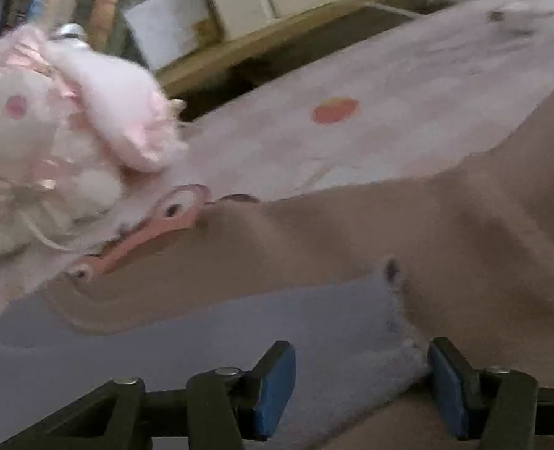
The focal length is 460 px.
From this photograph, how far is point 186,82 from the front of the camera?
433 mm

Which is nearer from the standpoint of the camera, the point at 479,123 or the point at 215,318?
the point at 215,318

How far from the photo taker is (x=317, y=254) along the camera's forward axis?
0.233m

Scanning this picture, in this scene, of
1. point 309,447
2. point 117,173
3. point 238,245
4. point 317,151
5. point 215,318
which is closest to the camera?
point 309,447

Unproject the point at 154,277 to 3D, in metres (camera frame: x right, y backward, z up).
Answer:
(-0.075, -0.273, -0.031)

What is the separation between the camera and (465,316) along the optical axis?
162 mm

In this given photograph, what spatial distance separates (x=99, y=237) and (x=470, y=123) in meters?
0.287

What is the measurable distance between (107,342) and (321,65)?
31.5cm

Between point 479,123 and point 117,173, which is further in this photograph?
point 117,173

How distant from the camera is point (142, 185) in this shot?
1.237ft

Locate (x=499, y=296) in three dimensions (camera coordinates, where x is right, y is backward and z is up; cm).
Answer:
(8.4, -16.0, -2.7)

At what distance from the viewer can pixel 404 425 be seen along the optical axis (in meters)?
0.149

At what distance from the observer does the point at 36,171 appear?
332mm

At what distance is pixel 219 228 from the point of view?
0.906 ft

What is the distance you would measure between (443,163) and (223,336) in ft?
0.537

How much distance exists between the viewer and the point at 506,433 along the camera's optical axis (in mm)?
67

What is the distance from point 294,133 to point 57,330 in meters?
0.222

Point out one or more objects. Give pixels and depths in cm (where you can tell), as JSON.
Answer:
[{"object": "tan sweater", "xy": [485, 234]}, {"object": "lavender sleeve", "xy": [163, 356], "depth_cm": 21.7}]
